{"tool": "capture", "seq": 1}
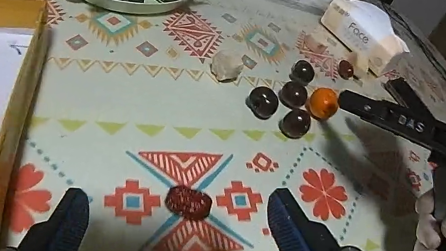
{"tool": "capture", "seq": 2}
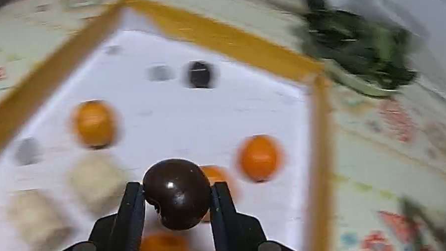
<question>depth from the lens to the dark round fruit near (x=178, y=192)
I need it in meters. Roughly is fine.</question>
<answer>0.12 metres</answer>
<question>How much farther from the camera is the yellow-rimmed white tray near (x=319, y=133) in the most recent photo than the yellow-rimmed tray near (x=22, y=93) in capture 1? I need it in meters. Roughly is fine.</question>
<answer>0.06 metres</answer>
